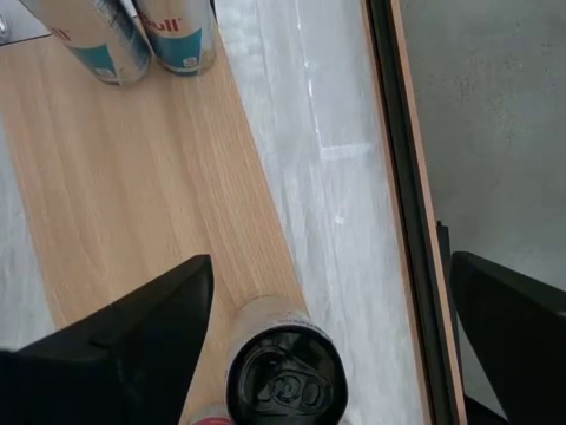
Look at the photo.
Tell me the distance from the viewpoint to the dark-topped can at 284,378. 16.3 cm
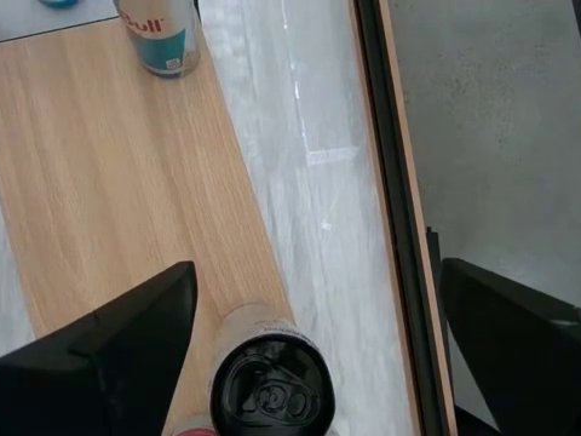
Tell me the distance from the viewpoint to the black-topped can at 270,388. 16.3 cm
